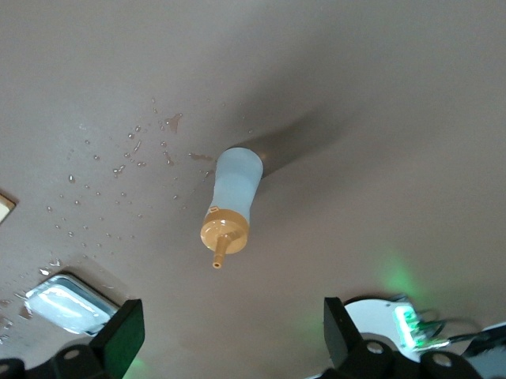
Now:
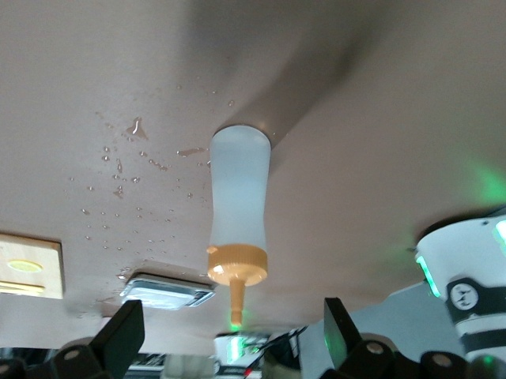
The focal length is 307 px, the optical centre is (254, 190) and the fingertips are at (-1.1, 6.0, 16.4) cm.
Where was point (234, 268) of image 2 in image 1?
[228, 225]
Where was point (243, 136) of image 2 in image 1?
[247, 158]
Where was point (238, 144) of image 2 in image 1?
[242, 161]
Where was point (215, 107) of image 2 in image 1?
[238, 129]
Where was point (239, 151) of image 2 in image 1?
[243, 165]
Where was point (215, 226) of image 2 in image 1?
[216, 199]
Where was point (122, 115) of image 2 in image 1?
[170, 107]
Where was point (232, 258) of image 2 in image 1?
[229, 218]
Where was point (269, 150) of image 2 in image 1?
[260, 177]
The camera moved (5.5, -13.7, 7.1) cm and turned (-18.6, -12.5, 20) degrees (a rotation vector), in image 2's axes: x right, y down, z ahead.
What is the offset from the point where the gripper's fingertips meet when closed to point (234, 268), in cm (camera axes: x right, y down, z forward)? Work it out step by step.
Match in image 1: (228, 225)
Lens distortion: small
With the camera's turn undone = (228, 225) rotated by (18.6, 12.5, -20) degrees = (291, 121)
Parallax in y = 121 - 268 = -147 px
Pixels from centre = 121 - 190 = -69 px
Depth = (focal length * move down - pixels from centre * move ahead) / parallax = (307 * (-13.7) - (-69) * 7.1) / (-147) = (-4205.9 - (-489.9)) / (-147) = -3716 / (-147) = 25.3 cm
Right of the camera = (x - centre x) * depth / focal length = (234 - 254) * 25.3 / 307 = -1.6 cm
Down from the camera = (y - centre y) * depth / focal length = (268 - 190) * 25.3 / 307 = 6.4 cm
Offset = (right, down, depth) - fingertips = (-1.6, 6.4, 25.3) - (-1.1, 6.0, 16.4) = (-0.5, 0.4, 8.9) cm
Between the fingers? no
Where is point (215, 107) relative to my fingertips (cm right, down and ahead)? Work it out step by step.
Match in image 1: (238, 129)
Lens distortion: small
With the camera's turn undone = (238, 129) rotated by (18.6, 12.5, -20) degrees = (265, 14)
Parallax in y = 14 - 107 = -93 px
Pixels from centre = 14 - 190 = -176 px
Depth = (focal length * move down - pixels from centre * move ahead) / parallax = (307 * (-13.7) - (-176) * 7.1) / (-93) = (-4205.9 - (-1249.6)) / (-93) = -2956.3 / (-93) = 31.8 cm
Right of the camera = (x - centre x) * depth / focal length = (215 - 254) * 31.8 / 307 = -4.0 cm
Down from the camera = (y - centre y) * depth / focal length = (107 - 190) * 31.8 / 307 = -8.6 cm
Offset = (right, down, depth) - fingertips = (-4.0, -8.6, 31.8) - (-1.1, 6.0, 16.4) = (-2.9, -14.6, 15.4) cm
Between the fingers? no
